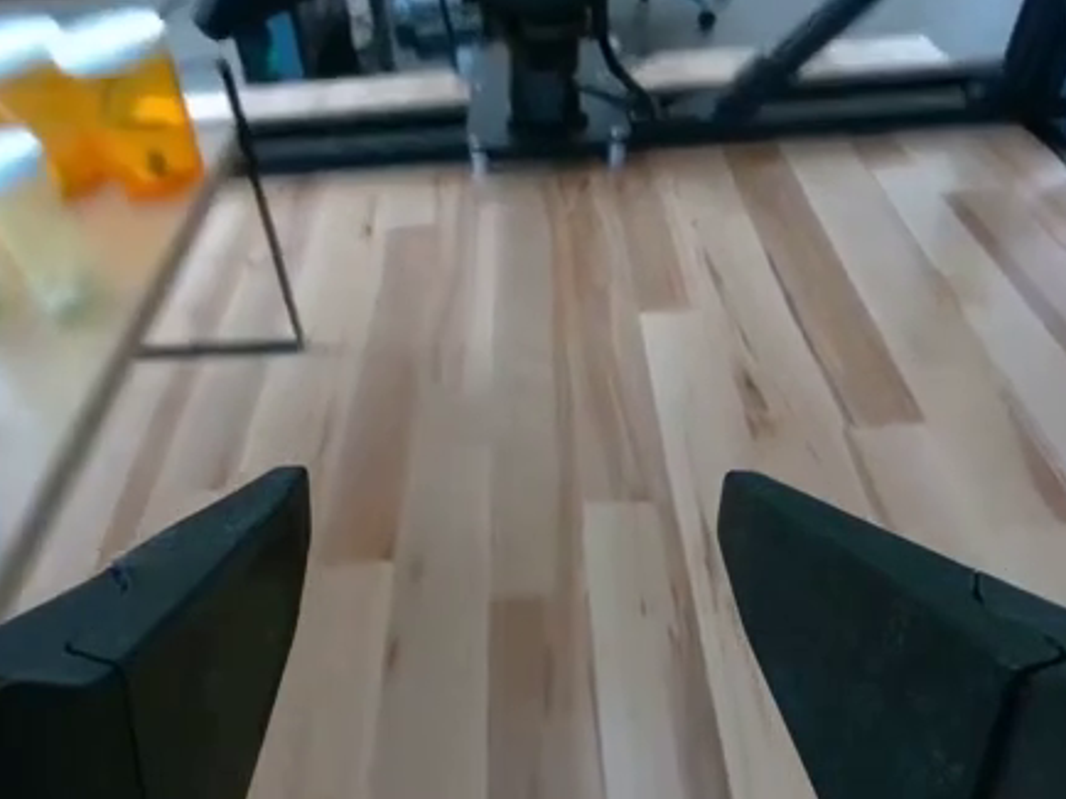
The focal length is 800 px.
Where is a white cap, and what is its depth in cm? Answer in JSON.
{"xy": [106, 43], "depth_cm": 31.7}
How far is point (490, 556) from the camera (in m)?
0.364
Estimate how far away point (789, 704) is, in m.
0.090
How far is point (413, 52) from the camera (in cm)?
238.9
